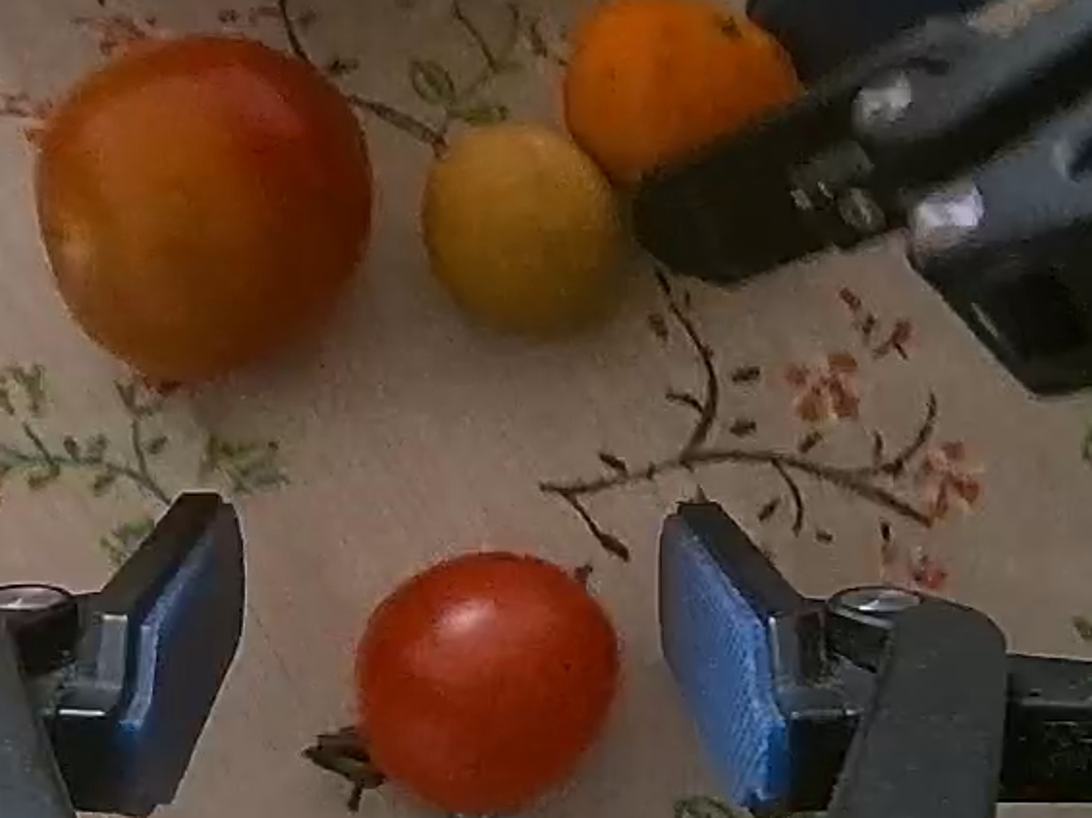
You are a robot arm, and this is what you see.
Name the side of the orange seen at (670, 80) where the big red-orange tomato seen at (207, 203) isn't, left or right. -> Right.
Splitting the image with a vertical line between the small red tomato seen at (487, 681) and the orange seen at (670, 80), is the small red tomato seen at (487, 681) in the right or left part? -> Left.
Scanning the photo from right to left, which object comes up first: the small yellow-brown fruit seen at (521, 228) or the big red-orange tomato seen at (207, 203)? -> The small yellow-brown fruit.
With y pointing up, when moving the mouse from the orange seen at (670, 80) to the small red tomato seen at (487, 681), is the vertical offset negative or positive? -> Negative.
